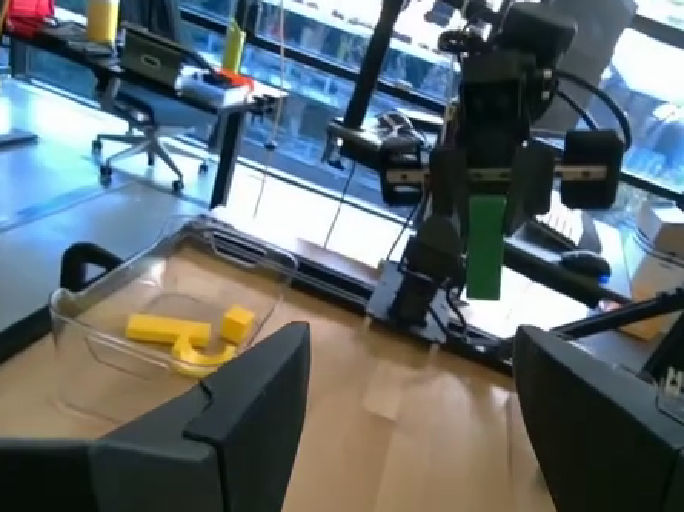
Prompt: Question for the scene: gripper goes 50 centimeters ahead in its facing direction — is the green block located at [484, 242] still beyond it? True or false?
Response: False.

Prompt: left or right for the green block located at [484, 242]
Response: The green block located at [484, 242]? right.

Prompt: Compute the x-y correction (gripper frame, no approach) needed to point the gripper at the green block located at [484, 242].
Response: Move the gripper 7.6 centimeters to the right and 5.9 centimeters down.

